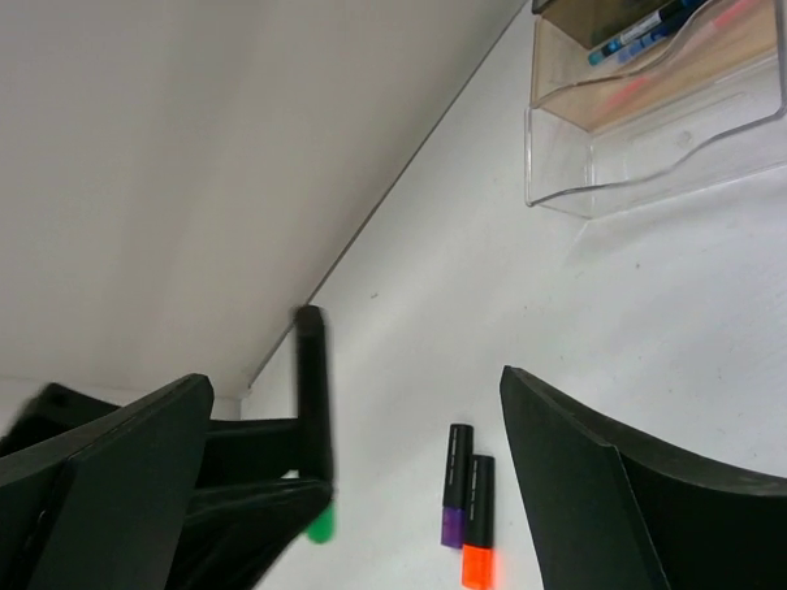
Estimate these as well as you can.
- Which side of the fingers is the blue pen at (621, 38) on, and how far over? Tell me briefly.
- For the blue pen at (621, 38): 19.6 centimeters right.
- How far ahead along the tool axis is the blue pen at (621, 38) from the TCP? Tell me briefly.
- 33.0 centimeters or so.
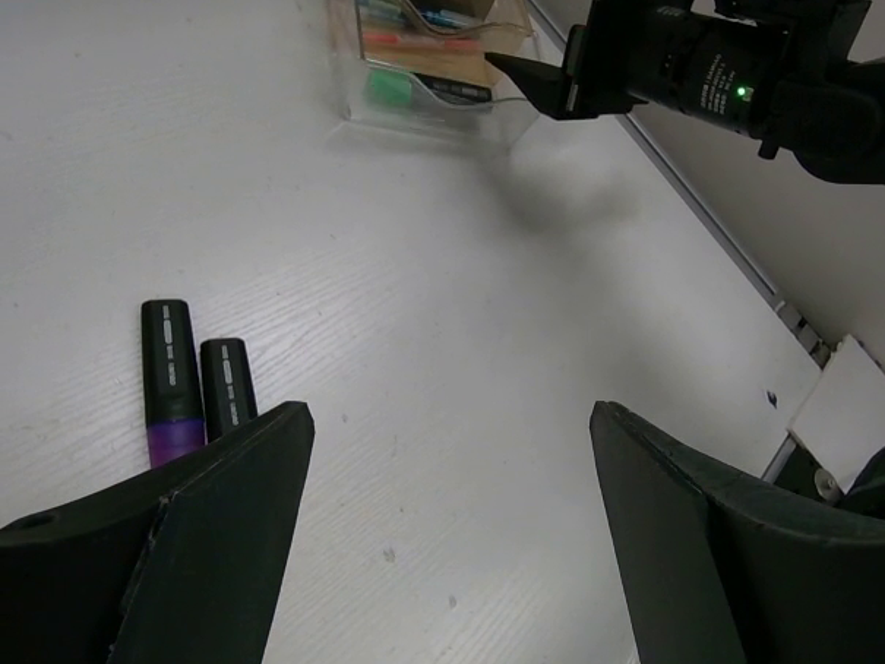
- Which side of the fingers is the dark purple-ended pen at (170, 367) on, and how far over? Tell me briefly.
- For the dark purple-ended pen at (170, 367): 15.3 centimeters left.
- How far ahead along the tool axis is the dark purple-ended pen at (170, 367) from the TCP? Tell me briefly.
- 10.1 centimeters or so.
